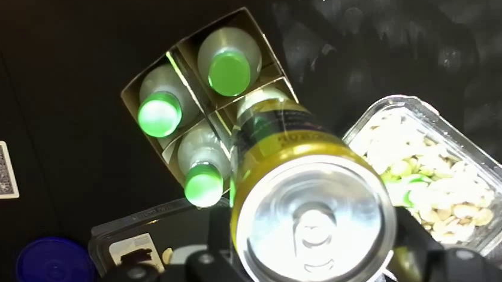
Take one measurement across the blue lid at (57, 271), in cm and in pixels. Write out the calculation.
Physical size: about 8.9 cm
Edges: (17, 263), (93, 278)
Size in pixels = sqrt((93 - 17)^2 + (278 - 263)^2) = 77 px
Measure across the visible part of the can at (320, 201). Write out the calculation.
Physical size: about 5.4 cm
Edges: (232, 201), (389, 201)
Size in pixels = 389 - 232 = 157 px
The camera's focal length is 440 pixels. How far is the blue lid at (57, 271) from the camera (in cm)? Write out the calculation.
Distance = focal length * physical size / size in pixels = 440 * 8.9 / 77 = 50.9 cm
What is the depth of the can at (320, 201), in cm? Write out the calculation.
Distance = focal length * physical size / size in pixels = 440 * 5.4 / 157 = 15.1 cm
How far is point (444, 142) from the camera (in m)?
0.386
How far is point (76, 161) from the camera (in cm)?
46.7
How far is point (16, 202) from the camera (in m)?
0.486
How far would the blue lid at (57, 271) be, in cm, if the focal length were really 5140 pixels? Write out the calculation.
Distance = focal length * physical size / size in pixels = 5140 * 8.9 / 77 = 594.1 cm
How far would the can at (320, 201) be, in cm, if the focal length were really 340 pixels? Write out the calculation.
Distance = focal length * physical size / size in pixels = 340 * 5.4 / 157 = 11.7 cm
